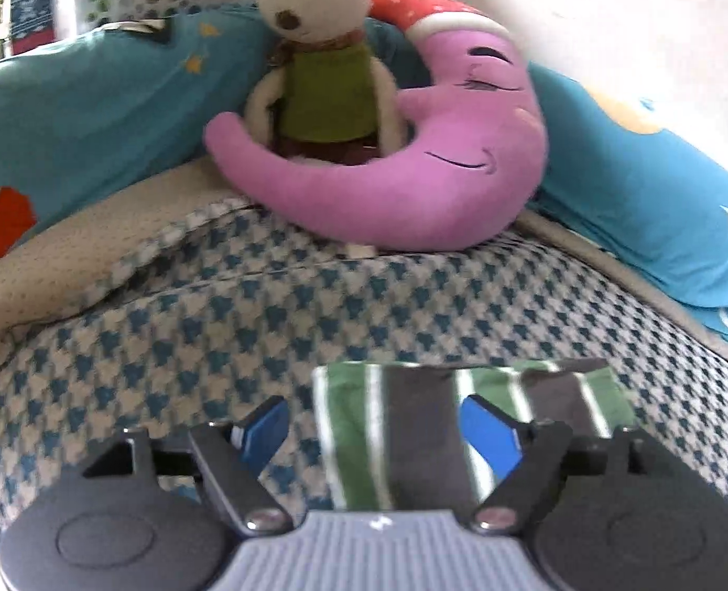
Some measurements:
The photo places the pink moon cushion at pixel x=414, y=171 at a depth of 28.6 centimetres.
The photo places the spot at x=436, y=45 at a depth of 33.6 centimetres.
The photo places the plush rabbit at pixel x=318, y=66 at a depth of 32.7 centimetres.
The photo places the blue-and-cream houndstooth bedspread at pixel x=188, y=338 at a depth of 21.1 centimetres.
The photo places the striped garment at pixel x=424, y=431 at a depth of 18.6 centimetres.
